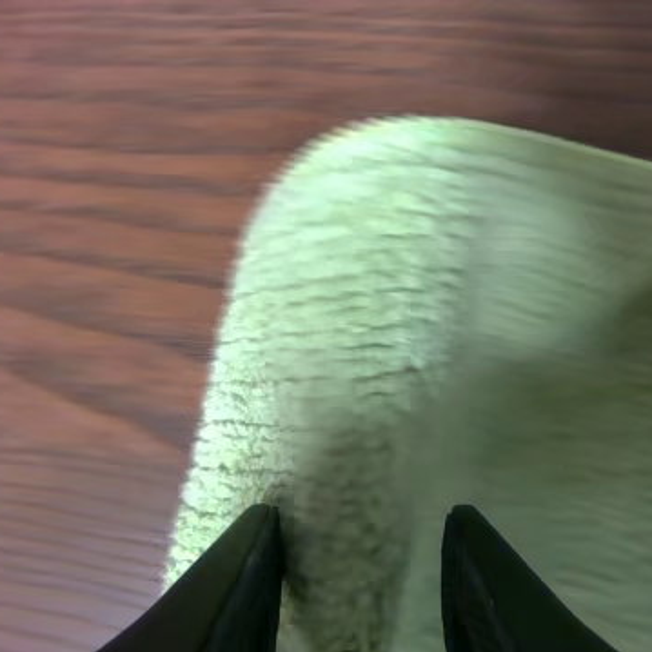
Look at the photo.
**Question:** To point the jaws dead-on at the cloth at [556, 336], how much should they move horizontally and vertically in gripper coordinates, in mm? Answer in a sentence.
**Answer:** Aligning the claw with the cloth at [556, 336] in the gripper frame takes 39 mm right and 21 mm up.

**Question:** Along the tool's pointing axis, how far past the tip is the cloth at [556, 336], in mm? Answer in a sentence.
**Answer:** The fingertips would draw even with the cloth at [556, 336] after a forward move of 31 mm.

